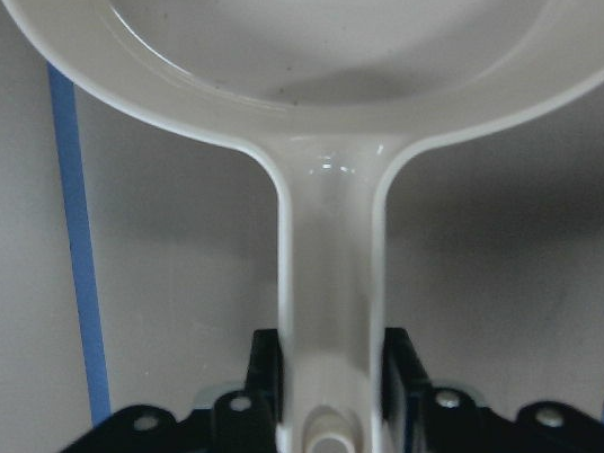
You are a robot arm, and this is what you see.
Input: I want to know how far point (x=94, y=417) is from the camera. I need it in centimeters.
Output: Depth: 24.6 centimeters.
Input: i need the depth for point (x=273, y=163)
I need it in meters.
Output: It's about 0.154 meters away.
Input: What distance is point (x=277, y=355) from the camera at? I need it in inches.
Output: Depth: 5.7 inches.
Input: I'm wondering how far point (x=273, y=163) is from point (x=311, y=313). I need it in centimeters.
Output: That's roughly 4.7 centimeters.
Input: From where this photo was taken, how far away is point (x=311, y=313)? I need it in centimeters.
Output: Somewhere near 16.2 centimeters.
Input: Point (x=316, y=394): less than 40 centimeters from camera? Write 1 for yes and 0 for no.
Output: 1
